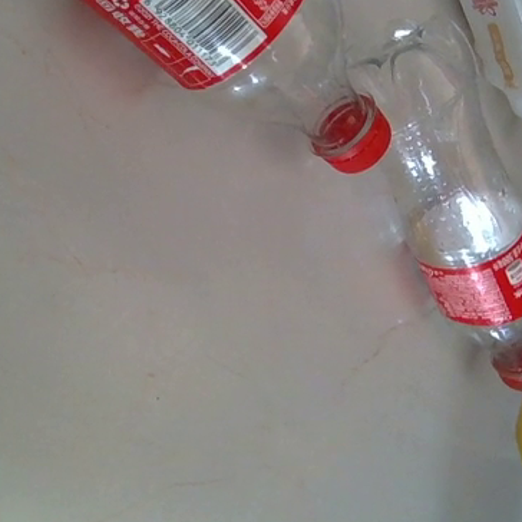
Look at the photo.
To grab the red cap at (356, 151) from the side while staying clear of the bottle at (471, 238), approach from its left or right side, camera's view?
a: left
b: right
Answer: a
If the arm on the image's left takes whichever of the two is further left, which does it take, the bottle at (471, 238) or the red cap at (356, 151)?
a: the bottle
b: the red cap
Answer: b
